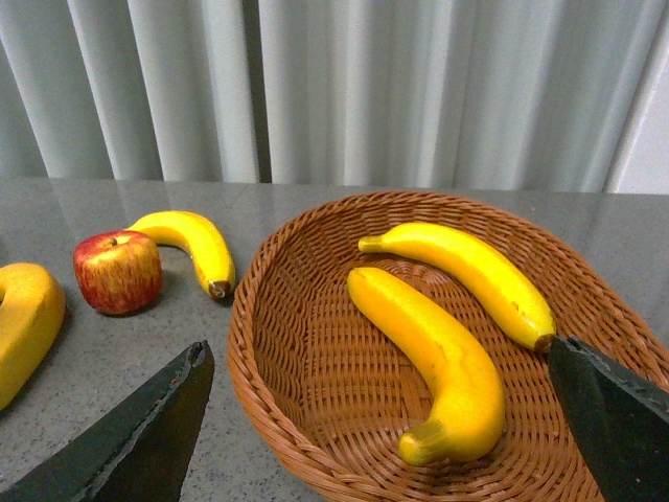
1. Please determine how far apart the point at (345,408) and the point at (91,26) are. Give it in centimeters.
60.4 cm
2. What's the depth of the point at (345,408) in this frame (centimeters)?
25.7 cm
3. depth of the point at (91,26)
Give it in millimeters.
556 mm
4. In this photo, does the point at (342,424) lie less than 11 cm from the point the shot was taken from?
no
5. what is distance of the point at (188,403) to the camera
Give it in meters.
0.088 m
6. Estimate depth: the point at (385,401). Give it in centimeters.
26.3 cm
